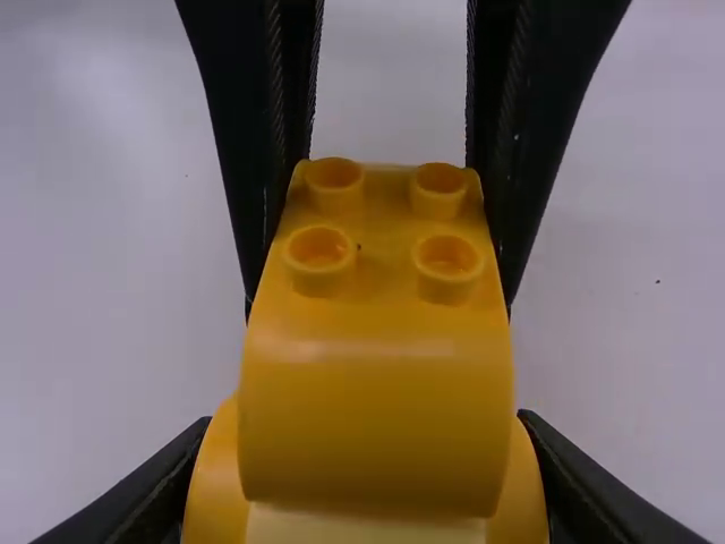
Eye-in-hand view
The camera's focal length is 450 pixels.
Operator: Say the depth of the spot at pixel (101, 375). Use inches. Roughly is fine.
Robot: 4 in
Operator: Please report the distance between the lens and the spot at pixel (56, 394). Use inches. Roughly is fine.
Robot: 4 in
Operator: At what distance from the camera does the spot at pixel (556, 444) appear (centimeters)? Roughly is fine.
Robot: 8 cm
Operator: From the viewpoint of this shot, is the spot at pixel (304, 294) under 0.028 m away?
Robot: No
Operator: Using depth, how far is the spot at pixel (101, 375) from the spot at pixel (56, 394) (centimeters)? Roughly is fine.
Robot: 1 cm
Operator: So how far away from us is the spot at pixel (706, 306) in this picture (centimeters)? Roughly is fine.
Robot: 13 cm
